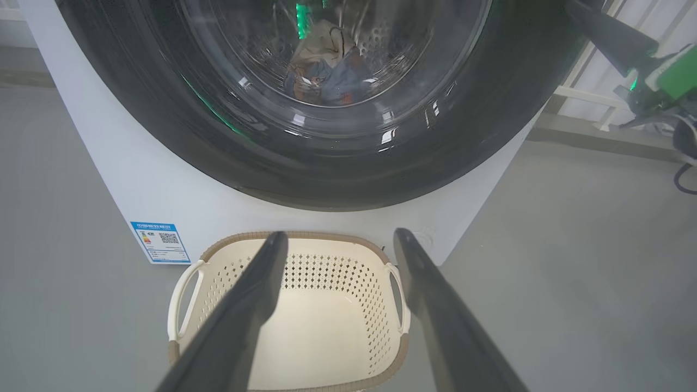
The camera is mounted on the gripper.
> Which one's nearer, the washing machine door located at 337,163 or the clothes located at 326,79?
the washing machine door
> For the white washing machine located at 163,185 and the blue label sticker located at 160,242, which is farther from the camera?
the blue label sticker
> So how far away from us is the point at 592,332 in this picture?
0.504 m
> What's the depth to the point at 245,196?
0.377 m
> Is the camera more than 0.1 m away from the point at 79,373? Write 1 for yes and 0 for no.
1
